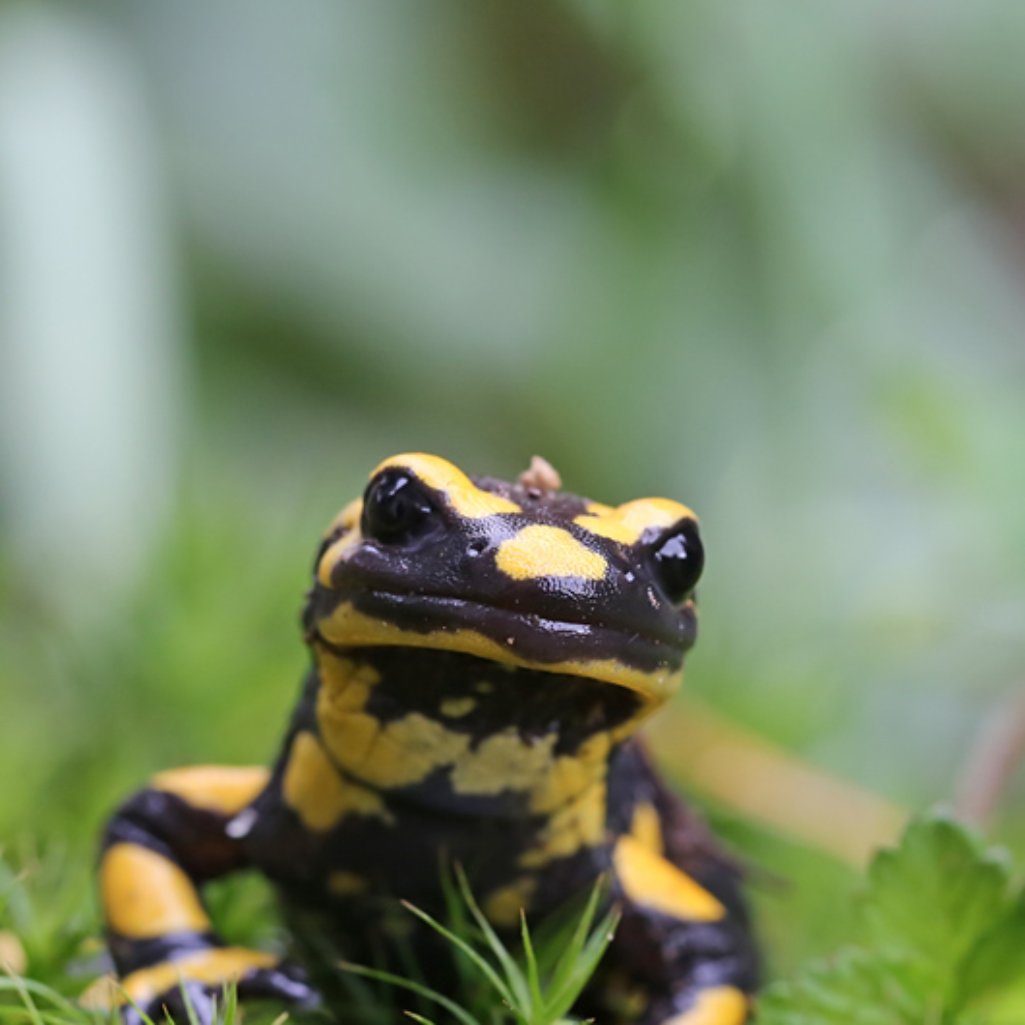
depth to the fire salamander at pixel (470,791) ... 0.125 meters
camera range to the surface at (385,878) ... 0.128 meters
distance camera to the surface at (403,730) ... 0.124 meters
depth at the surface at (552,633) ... 0.117 meters
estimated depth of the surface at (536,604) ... 0.117 meters
